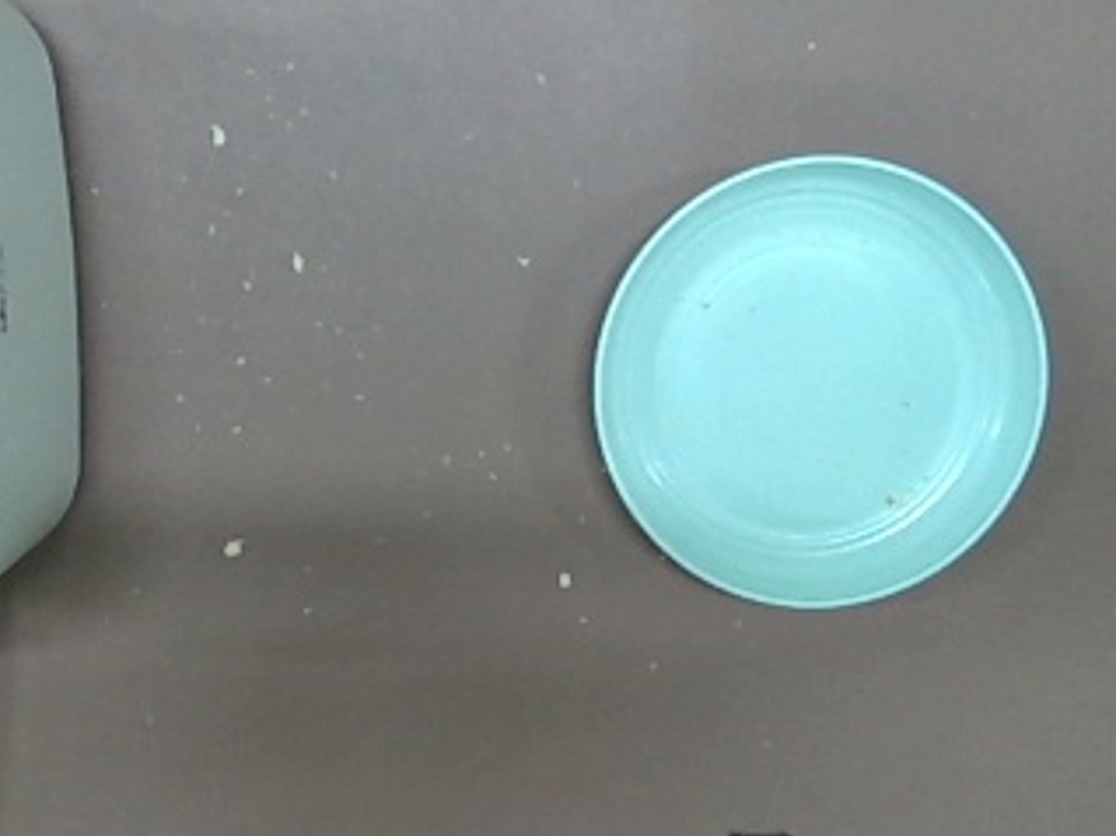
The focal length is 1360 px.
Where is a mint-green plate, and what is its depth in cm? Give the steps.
Position in the image: (820, 369)
Edges: (596, 383), (1047, 383)
Apparent size = 1047 - 596 = 451 px
Real size ≈ 19.7 cm
Depth = focal length × real size / apparent size = 1360 × 19.7 / 451 = 59.4 cm
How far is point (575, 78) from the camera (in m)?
0.595
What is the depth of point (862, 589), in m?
0.602
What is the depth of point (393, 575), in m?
0.618
